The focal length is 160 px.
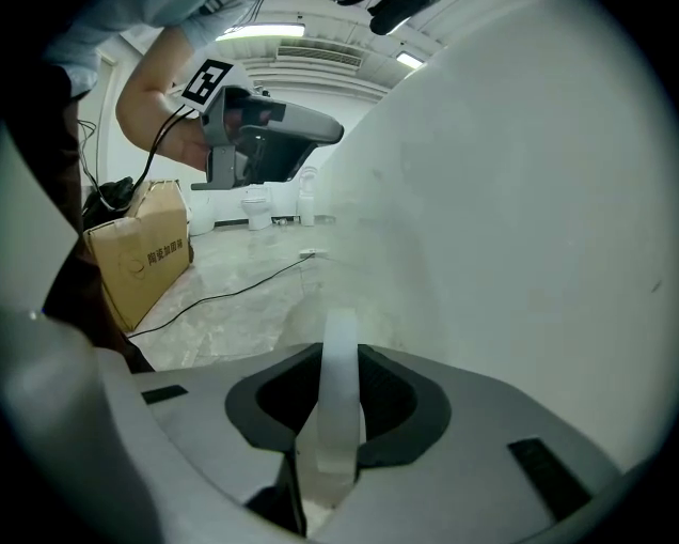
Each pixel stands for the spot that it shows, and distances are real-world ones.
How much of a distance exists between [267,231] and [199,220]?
1186mm

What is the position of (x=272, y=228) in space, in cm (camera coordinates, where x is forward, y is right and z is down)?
(212.5, -93.3, -60.7)

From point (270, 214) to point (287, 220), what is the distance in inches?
14.67

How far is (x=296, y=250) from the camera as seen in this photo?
1277 millimetres

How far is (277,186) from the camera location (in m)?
2.42

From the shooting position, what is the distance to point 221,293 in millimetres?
701

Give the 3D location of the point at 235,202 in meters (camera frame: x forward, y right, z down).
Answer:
(2.380, -1.796, -1.180)

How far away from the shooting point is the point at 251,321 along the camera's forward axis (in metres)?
0.56

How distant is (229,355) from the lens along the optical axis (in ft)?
1.37

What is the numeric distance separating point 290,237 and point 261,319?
1.23m

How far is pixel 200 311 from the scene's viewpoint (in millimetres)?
570

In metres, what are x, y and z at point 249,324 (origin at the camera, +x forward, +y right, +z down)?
(0.546, -0.334, 0.196)

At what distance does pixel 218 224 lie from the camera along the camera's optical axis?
95.74 inches

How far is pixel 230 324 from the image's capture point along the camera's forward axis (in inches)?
21.01

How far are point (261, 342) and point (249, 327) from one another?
9.3cm

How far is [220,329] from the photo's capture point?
0.51 metres

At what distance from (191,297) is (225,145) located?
85.1 centimetres

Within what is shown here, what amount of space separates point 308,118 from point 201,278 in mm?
1084
